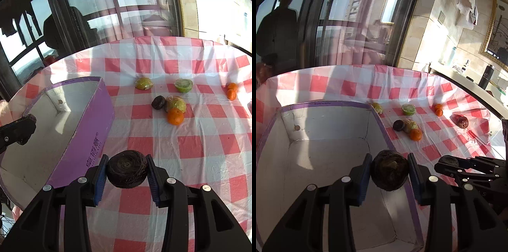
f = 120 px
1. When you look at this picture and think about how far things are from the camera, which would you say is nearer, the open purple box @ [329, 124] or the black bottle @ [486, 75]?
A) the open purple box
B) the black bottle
A) the open purple box
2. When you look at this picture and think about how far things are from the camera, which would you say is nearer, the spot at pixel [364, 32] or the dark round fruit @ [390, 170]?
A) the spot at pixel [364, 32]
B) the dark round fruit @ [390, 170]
B) the dark round fruit @ [390, 170]
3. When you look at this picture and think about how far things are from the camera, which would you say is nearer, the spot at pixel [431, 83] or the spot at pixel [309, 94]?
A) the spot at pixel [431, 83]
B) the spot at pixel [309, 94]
B) the spot at pixel [309, 94]
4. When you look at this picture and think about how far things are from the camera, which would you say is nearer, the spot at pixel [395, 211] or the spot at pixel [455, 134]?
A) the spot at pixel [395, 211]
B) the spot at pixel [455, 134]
A) the spot at pixel [395, 211]
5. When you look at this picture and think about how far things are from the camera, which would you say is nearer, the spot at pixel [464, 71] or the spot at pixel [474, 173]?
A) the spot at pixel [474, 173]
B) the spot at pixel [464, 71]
A) the spot at pixel [474, 173]
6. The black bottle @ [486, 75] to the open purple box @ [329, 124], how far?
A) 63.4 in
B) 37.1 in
B) 37.1 in
